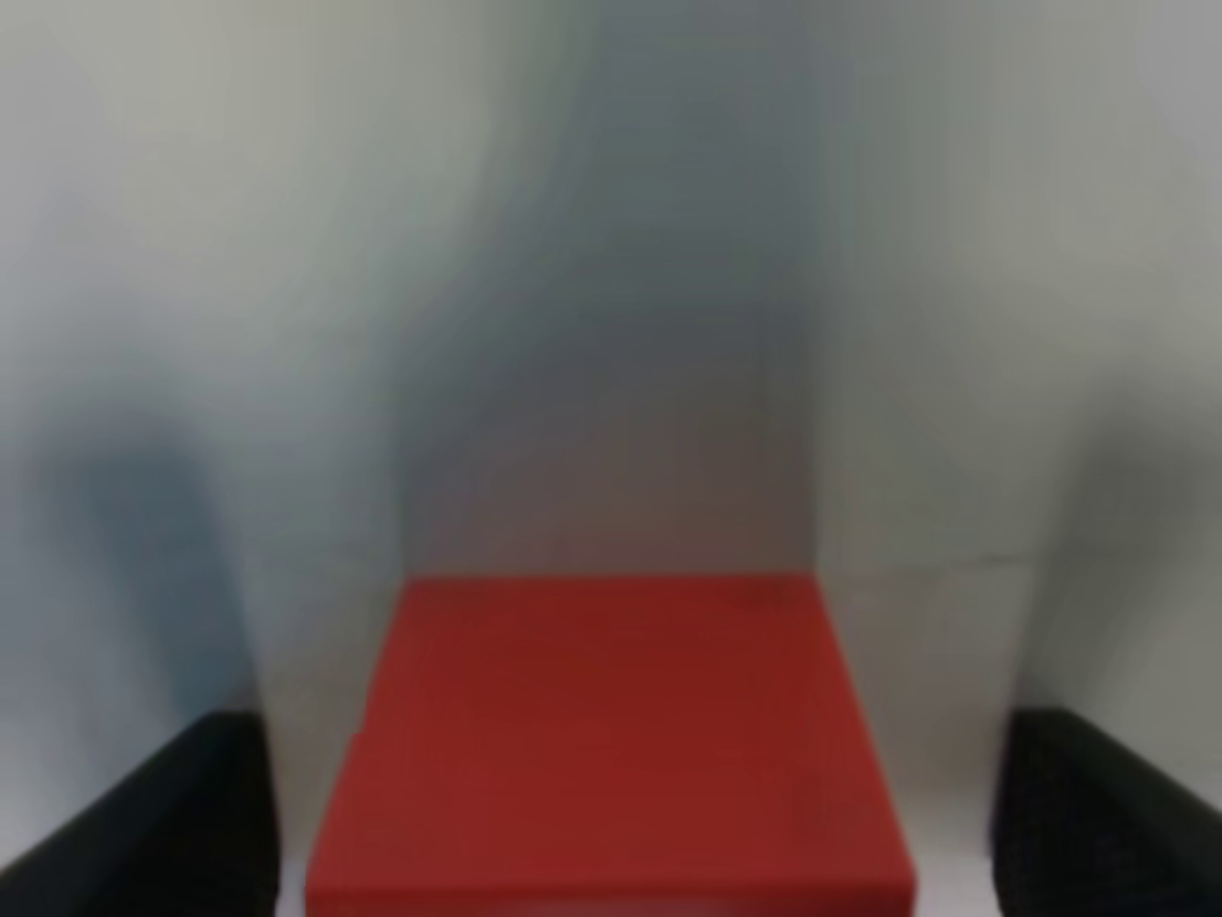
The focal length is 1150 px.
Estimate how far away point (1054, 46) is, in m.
0.09
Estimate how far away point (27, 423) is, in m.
0.10
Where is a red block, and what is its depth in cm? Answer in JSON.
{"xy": [579, 746], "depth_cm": 9.4}
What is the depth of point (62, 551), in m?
0.11
